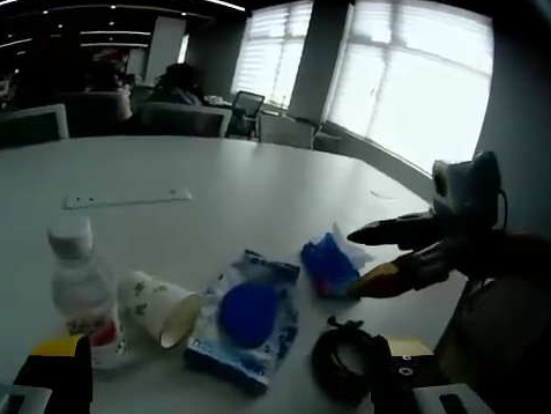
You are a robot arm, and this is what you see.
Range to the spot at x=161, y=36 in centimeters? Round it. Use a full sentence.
The range from the camera to the spot at x=161, y=36 is 385 centimeters.
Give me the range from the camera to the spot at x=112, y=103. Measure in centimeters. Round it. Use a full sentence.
Relative to the camera, the spot at x=112, y=103 sits at a depth of 110 centimeters.
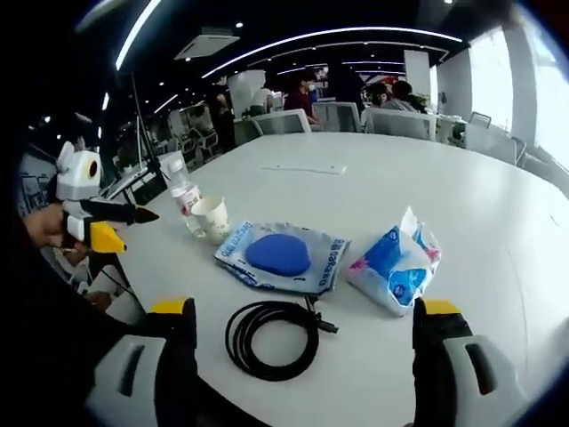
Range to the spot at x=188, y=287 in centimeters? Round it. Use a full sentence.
The range from the camera to the spot at x=188, y=287 is 29 centimeters.
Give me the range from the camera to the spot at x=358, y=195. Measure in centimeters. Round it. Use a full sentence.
Relative to the camera, the spot at x=358, y=195 sits at a depth of 46 centimeters.
